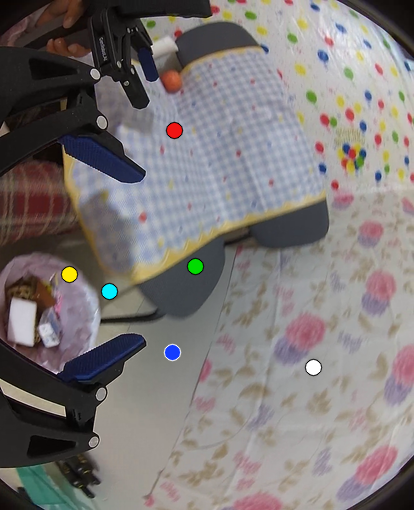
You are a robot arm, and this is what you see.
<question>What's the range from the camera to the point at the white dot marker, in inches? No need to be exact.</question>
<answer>14</answer>
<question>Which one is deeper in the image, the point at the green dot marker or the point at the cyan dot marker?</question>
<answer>point at the cyan dot marker</answer>
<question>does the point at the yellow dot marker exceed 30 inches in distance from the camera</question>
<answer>nope</answer>
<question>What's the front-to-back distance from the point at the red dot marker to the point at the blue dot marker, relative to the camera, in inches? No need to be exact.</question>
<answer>6</answer>
